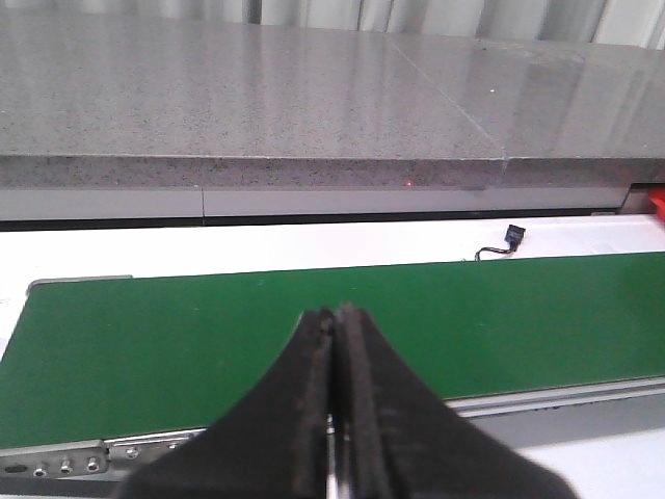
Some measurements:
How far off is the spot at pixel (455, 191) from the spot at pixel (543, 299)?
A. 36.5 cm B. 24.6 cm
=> B
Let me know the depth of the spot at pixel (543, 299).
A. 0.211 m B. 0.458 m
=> B
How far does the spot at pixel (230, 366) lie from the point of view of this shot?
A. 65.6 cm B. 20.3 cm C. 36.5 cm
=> C
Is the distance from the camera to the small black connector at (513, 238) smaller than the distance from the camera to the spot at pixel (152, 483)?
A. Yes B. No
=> B
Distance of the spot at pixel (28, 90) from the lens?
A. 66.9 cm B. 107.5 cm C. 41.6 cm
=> A
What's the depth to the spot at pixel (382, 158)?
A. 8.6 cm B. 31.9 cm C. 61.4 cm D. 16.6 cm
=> C
